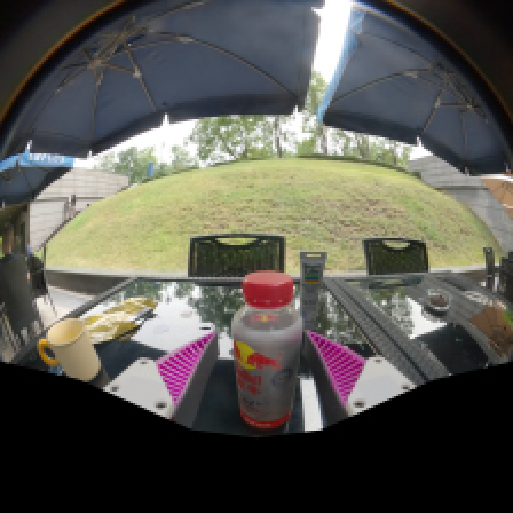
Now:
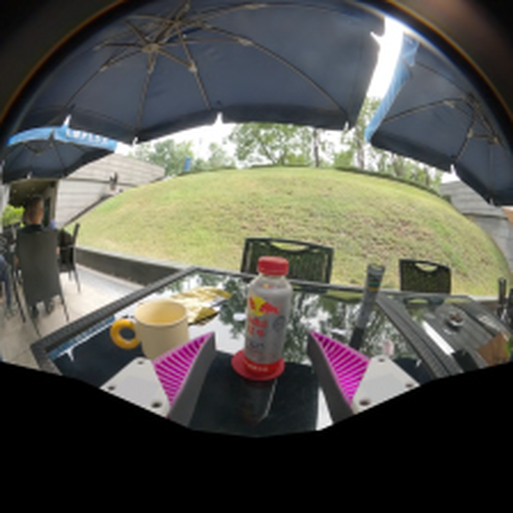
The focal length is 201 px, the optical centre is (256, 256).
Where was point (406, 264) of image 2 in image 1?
[371, 244]
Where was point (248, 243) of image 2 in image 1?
[193, 244]
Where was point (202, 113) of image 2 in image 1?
[149, 116]
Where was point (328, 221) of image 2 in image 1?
[292, 209]
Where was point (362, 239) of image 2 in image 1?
[329, 223]
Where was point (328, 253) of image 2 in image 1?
[279, 242]
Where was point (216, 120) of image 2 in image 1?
[163, 121]
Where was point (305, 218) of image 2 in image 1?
[268, 209]
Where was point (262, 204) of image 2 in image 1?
[223, 201]
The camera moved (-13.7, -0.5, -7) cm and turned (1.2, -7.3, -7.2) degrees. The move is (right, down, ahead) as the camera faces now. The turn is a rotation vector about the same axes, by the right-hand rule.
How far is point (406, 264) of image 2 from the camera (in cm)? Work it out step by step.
Same point in image 1: (371, 244)
Lens distortion: too large to triangulate
Depth by eye ≈ 84.3 cm
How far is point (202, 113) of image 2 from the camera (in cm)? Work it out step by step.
Same point in image 1: (149, 116)
Lens distortion: too large to triangulate
Depth by eye ≈ 162.1 cm
